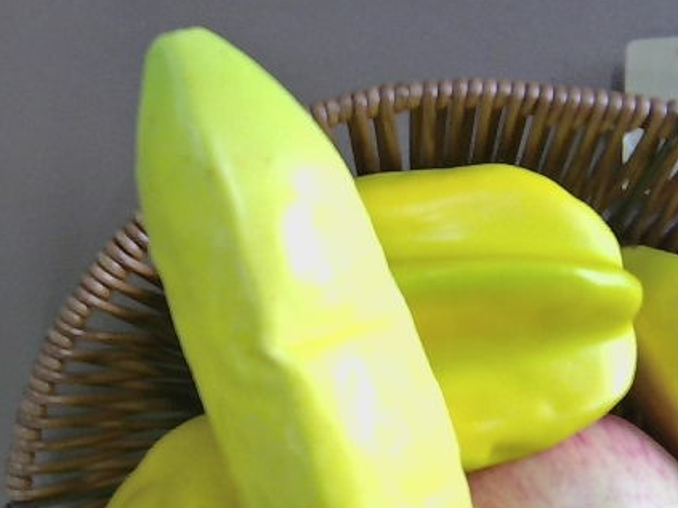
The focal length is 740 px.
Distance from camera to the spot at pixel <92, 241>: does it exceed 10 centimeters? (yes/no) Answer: yes
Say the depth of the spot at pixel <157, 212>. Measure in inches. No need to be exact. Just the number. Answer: 5
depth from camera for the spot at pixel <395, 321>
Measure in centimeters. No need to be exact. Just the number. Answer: 13
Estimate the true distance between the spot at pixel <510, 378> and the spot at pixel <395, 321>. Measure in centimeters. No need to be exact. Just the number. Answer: 5
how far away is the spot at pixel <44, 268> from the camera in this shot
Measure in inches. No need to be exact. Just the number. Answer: 9
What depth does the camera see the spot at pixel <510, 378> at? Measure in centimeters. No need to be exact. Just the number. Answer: 16
